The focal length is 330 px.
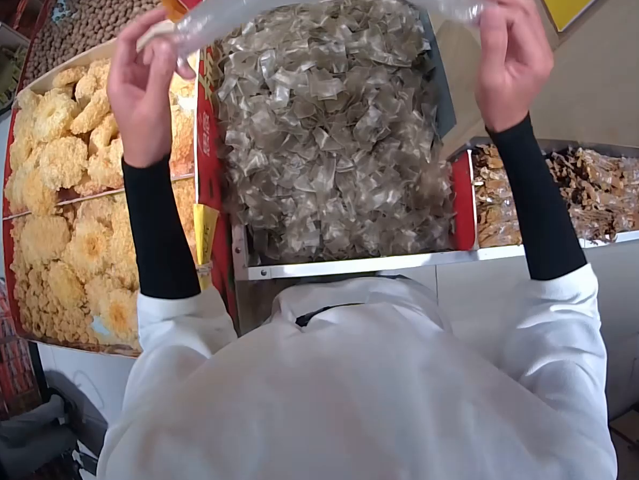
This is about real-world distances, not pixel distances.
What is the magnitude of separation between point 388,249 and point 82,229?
73.4 cm

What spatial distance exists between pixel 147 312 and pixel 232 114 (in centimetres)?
42.2

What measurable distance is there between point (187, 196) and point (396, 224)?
0.44 meters

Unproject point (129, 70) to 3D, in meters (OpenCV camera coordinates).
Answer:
(-0.154, -0.139, 0.211)

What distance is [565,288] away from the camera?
295mm

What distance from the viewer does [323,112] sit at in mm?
560

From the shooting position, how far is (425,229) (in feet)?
2.25

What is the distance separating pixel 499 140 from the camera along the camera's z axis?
266 millimetres

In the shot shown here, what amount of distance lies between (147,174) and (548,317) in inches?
17.31

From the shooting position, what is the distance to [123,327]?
0.65 metres

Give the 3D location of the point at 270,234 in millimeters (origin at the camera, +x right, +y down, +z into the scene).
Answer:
(-101, -11, 687)

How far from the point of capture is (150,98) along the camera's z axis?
0.22 m

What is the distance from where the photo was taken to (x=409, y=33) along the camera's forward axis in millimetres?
538

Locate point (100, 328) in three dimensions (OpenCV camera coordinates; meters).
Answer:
(-0.620, 0.249, 0.765)

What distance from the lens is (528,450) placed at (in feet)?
0.58

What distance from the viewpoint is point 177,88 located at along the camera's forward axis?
0.71 m
